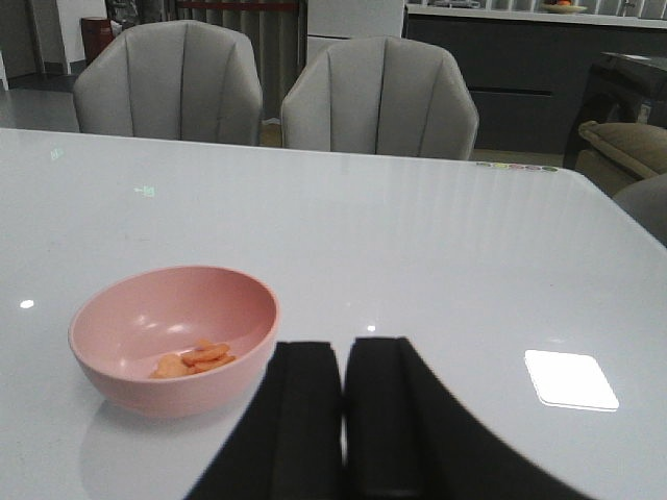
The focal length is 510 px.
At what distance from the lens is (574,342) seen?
1.440 ft

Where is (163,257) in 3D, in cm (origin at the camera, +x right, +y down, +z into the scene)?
(-17.4, 2.1, 53.4)

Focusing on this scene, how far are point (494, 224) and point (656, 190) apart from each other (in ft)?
0.806

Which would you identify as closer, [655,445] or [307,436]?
[307,436]

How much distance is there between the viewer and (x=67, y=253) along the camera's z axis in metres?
0.531

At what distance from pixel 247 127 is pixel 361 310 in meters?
0.917

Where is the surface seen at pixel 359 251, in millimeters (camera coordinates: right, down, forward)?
(31, 15, 568)

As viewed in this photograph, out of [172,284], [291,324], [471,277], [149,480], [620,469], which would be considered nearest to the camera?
[149,480]

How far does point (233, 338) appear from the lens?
1.273 feet

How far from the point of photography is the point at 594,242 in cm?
62.3

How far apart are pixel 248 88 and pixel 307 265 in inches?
33.86

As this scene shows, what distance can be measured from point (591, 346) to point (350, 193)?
383 millimetres

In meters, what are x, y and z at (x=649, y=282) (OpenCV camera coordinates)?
(0.333, 0.047, 0.541)

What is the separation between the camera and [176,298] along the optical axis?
0.379m

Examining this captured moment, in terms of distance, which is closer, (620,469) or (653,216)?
(620,469)

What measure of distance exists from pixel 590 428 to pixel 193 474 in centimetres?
26.1

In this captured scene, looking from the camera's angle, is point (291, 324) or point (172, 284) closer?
point (172, 284)

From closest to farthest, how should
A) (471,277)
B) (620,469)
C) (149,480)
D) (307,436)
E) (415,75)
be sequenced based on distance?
1. (307,436)
2. (149,480)
3. (620,469)
4. (471,277)
5. (415,75)

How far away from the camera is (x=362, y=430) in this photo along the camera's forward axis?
0.088 m

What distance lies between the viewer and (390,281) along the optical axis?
1.678ft

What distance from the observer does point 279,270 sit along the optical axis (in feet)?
1.711

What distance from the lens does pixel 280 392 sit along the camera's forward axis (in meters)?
0.098

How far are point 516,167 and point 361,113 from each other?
0.544 meters
